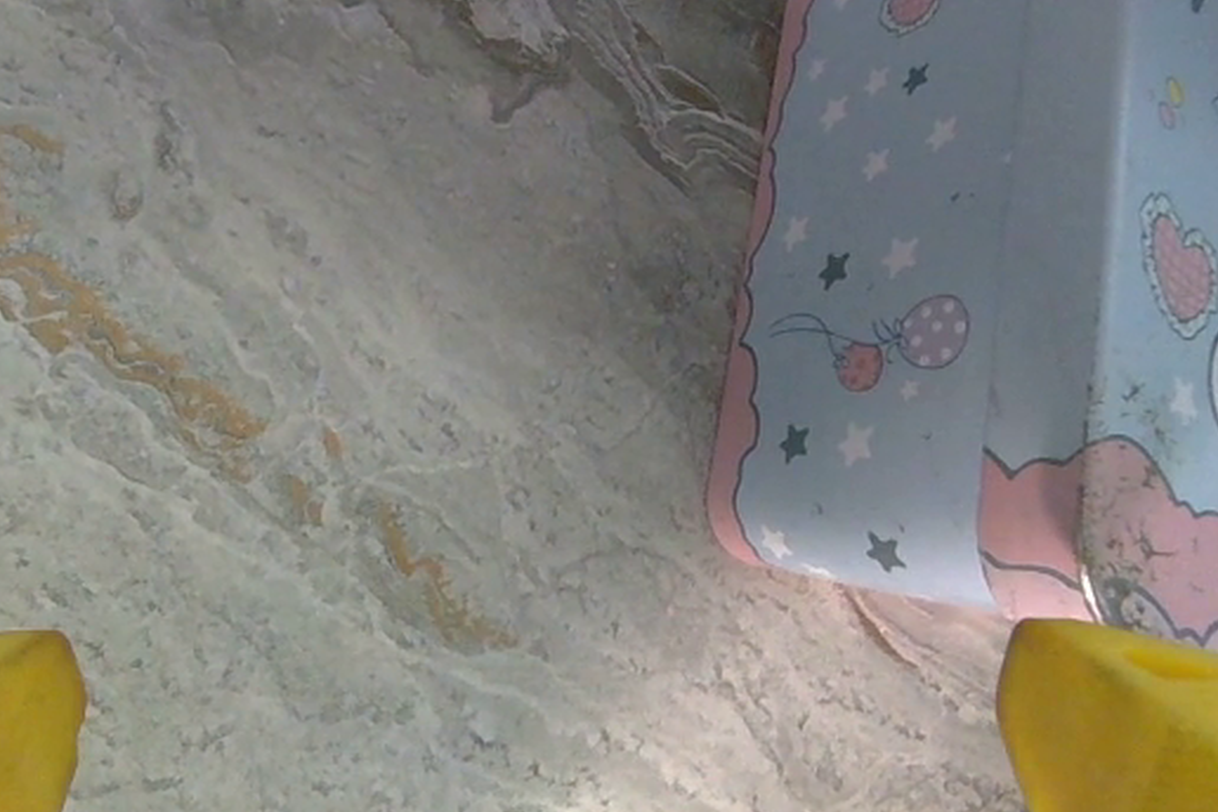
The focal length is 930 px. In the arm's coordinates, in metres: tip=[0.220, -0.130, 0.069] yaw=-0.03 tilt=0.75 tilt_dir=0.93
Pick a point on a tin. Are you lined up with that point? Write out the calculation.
Tin: pixel (1030, 234)
Spot straight below the gripper: (361, 603)
Error right in the picture ≈ 0.070 m
Error up in the picture ≈ 0.051 m
Picture right, in the arm's axes = (cos(yaw), sin(yaw)) = (cos(-0.03), sin(-0.03)) = (1.000, -0.030)
Picture up, in the arm's axes = (-sin(yaw), cos(yaw)) = (0.030, 1.000)
Move = error right × picture right + error up × picture up = 0.070 × (1.000, -0.030) + 0.051 × (0.030, 1.000) = (0.072, 0.049) m
New position = tip + move = (0.220, -0.130) + (0.072, 0.049) = (0.292, -0.081) m
Length of the move = √(0.072² + 0.049²) = 0.087 m
Lined up (within 0.02 m)? 0.087 ≥ 0.02, so no
